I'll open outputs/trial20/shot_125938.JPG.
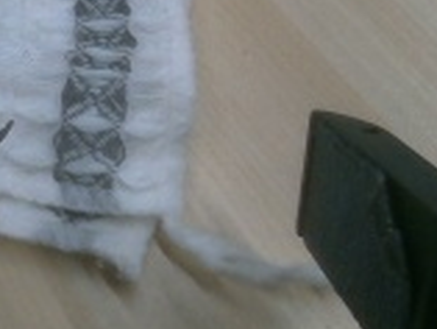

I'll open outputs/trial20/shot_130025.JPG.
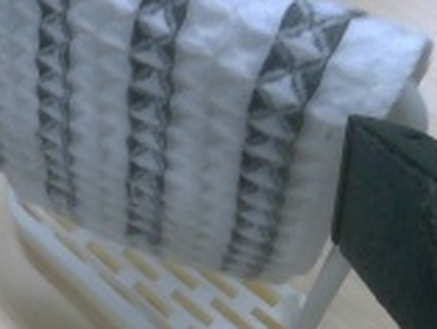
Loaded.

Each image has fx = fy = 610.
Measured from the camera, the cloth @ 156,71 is fifteen centimetres away.
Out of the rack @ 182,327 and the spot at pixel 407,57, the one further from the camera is the rack @ 182,327.
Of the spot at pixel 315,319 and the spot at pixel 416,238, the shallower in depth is the spot at pixel 416,238.
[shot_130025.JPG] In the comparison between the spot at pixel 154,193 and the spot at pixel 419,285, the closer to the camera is the spot at pixel 419,285.
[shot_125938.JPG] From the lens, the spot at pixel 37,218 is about twelve centimetres away.
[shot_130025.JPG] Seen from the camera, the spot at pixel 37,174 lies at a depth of twenty-one centimetres.
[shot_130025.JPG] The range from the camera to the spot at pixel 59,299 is twenty-nine centimetres.
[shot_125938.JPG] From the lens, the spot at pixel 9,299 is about twelve centimetres away.
